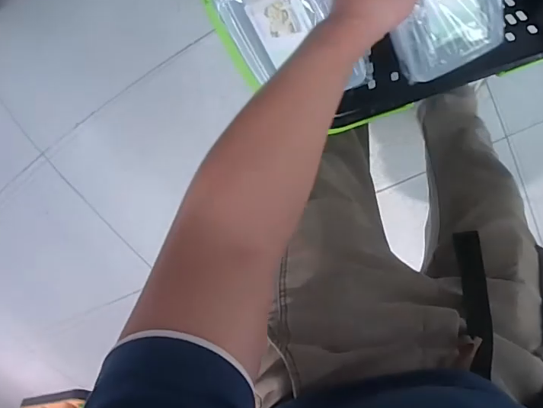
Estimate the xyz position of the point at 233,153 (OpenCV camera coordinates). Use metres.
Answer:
(-0.026, -0.033, 0.309)

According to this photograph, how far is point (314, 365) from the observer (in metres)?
0.448

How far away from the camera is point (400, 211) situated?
3.970 ft

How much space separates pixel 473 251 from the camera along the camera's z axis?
0.495 metres

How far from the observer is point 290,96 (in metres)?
0.324

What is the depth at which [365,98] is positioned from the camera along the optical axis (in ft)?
2.245

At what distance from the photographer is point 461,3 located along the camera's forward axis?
45.7 centimetres

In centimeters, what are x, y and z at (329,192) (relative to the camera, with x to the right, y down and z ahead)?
(7.6, -1.5, 60.1)

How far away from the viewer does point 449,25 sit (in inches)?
18.70

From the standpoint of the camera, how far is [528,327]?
47.4cm

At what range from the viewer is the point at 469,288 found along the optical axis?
1.547ft

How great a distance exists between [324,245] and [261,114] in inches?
9.37

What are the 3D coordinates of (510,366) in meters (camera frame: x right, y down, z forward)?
(0.249, 0.182, 0.436)
